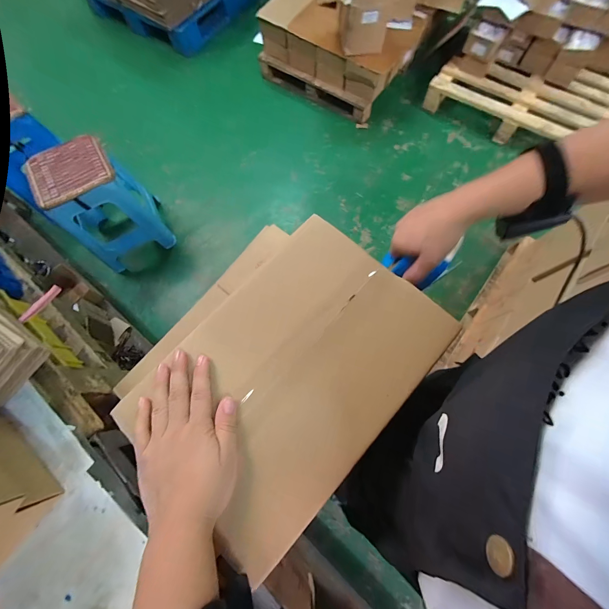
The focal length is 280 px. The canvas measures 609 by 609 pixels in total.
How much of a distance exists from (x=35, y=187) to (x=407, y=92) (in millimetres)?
1838

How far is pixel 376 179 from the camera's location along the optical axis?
1.493m

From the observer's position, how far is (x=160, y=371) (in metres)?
0.311

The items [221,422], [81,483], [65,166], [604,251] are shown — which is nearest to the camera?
[221,422]

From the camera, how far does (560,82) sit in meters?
1.464

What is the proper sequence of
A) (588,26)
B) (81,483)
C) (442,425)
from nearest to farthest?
(442,425) → (81,483) → (588,26)

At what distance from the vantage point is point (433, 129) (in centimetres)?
157.6

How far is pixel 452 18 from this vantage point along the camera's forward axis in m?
1.548

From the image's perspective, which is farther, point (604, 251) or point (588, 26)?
point (588, 26)

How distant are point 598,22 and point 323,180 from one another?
55.48 inches

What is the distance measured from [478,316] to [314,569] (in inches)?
40.98

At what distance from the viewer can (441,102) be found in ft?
5.078

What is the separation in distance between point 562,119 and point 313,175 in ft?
4.126

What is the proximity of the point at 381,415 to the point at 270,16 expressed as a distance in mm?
1945

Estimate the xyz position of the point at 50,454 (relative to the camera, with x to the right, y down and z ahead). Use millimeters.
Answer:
(-421, 249, 472)

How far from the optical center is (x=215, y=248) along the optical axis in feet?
4.854

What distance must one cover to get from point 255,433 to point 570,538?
243mm

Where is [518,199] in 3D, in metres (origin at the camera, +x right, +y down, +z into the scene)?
(0.222, -0.109, 0.295)

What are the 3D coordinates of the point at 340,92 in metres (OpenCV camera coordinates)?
(0.191, -1.138, 1.529)

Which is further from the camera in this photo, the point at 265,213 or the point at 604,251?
the point at 265,213

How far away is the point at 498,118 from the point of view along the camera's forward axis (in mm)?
1492

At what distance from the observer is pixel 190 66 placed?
1703mm
